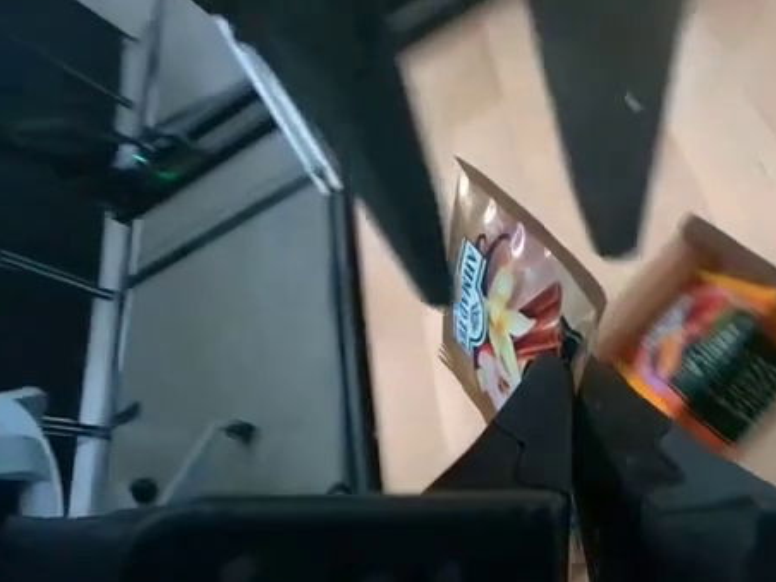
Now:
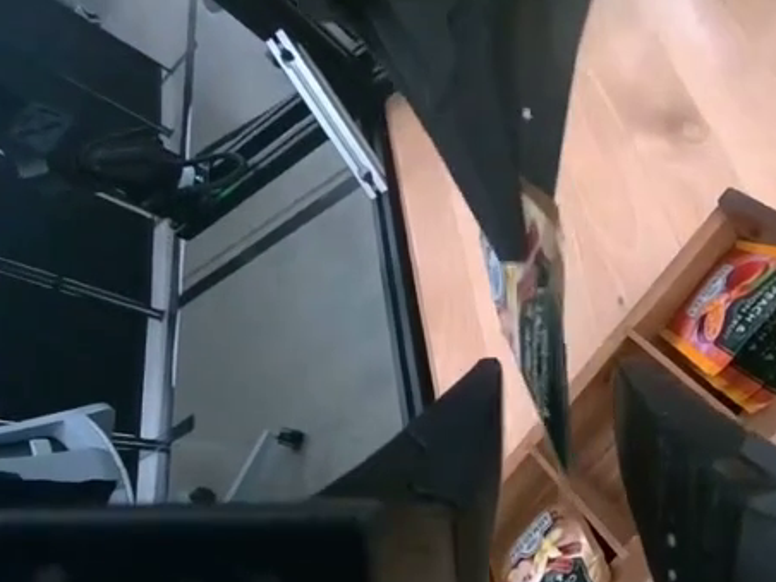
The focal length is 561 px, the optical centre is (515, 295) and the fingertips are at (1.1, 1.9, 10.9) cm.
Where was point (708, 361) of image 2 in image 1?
[659, 401]
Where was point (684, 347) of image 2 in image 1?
[635, 382]
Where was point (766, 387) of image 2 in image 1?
[718, 434]
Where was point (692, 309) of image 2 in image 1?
[646, 339]
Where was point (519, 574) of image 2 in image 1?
out of view
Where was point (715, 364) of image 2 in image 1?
[666, 406]
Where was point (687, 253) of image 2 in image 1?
[645, 280]
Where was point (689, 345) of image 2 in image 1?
[640, 381]
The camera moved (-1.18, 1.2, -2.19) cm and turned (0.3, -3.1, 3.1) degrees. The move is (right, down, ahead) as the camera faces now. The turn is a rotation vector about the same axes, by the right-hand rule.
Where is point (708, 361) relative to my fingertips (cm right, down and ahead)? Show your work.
In image 1: (659, 401)
Lens distortion: small
Without the rotation = (659, 401) rotated by (-0.3, 3.1, -3.1) degrees = (698, 397)
Shift in y = 397 - 361 = 36 px
Pixels from centre = 397 - 295 = 102 px
Depth = (focal length * move down - pixels from centre * move ahead) / shift = (561 * 1.2 - 102 * (-2.19)) / 36 = (673.2 - (-223.38)) / 36 = 896.58 / 36 = 24.9 cm
Right of the camera = (x - centre x) * depth / focal length = (708 - 515) * 24.9 / 561 = 8.6 cm
Down from the camera = (y - centre y) * depth / focal length = (361 - 295) * 24.9 / 561 = 2.9 cm
Offset = (right, down, depth) - fingertips = (8.6, 2.9, 24.9) - (1.1, 1.9, 10.9) = (7.5, 1.0, 14.0) cm
Is that point where the fingertips would close? no
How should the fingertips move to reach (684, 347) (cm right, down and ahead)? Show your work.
In image 1: (635, 382)
Lens distortion: small
Without the rotation = (635, 382) rotated by (-0.3, 3.1, -3.1) degrees = (672, 379)
Shift in y = 379 - 347 = 32 px
Pixels from centre = 379 - 295 = 84 px
Depth = (focal length * move down - pixels from centre * move ahead) / shift = (561 * 1.2 - 84 * (-2.19)) / 32 = (673.2 - (-183.96)) / 32 = 857.16 / 32 = 26.8 cm
Right of the camera = (x - centre x) * depth / focal length = (684 - 515) * 26.8 / 561 = 8.1 cm
Down from the camera = (y - centre y) * depth / focal length = (347 - 295) * 26.8 / 561 = 2.5 cm
Offset = (right, down, depth) - fingertips = (8.1, 2.5, 26.8) - (1.1, 1.9, 10.9) = (7.0, 0.6, 15.9) cm
Is that point where the fingertips would close? no
